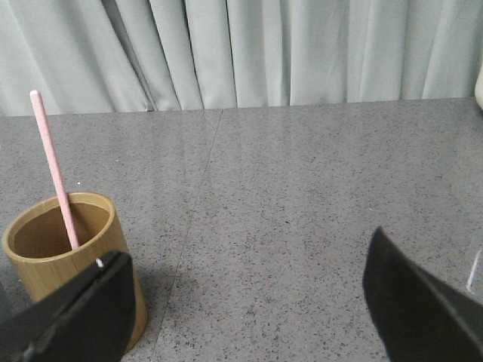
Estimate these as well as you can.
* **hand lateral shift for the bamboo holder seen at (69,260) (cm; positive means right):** -12
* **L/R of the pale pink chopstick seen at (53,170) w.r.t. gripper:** left
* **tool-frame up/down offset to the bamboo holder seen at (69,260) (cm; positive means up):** -8
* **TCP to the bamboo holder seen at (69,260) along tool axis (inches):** 5
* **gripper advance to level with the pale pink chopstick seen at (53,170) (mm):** 188
